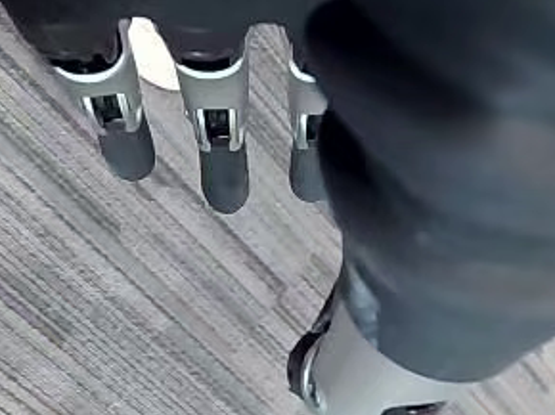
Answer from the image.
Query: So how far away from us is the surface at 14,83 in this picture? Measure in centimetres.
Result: 57.7 cm
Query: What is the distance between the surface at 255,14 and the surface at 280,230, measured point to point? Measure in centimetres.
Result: 57.5 cm
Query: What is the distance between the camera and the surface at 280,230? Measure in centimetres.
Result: 65.4 cm
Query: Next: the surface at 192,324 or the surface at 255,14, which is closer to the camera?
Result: the surface at 255,14
